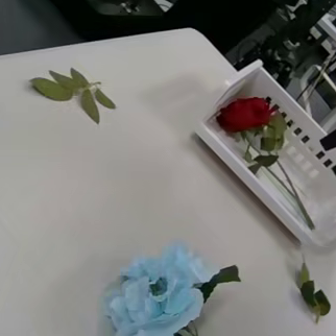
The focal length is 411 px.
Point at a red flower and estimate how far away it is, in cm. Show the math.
Position in the image: (245, 114)
Edge pixels: (242, 98), (248, 130)
Size in the image = √((248 - 242)² + (130 - 98)²) = 33 px
Physical size ≈ 6.9 cm
Distance from the camera = focal length × physical size / size in the image = 411 × 6.9 / 33 = 85.9 cm
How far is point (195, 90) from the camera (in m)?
0.931
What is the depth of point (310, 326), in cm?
66.2
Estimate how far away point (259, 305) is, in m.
0.622
